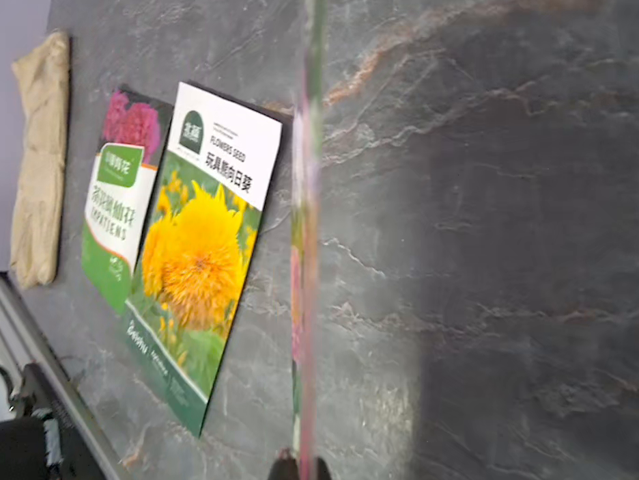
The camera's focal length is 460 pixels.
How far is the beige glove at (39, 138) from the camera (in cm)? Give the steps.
True size ≈ 24.2 cm
Edge pixels: (38, 284), (41, 44)
Apparent size = √((41 − 38)² + (284 − 44)²) = 240 px
Distance = focal length × true size / apparent size = 460 × 24.2 / 240 = 46.4 cm
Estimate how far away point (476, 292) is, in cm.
15.7
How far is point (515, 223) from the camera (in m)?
0.150
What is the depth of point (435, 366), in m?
0.166
